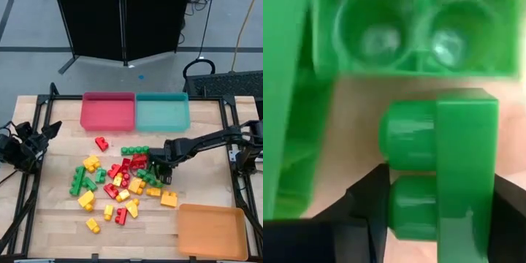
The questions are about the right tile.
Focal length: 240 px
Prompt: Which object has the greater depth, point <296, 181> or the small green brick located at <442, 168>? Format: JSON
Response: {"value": "point <296, 181>"}

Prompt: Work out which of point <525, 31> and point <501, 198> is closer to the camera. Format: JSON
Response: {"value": "point <501, 198>"}

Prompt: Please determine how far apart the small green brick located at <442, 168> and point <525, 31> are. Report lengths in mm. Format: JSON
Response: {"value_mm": 89}

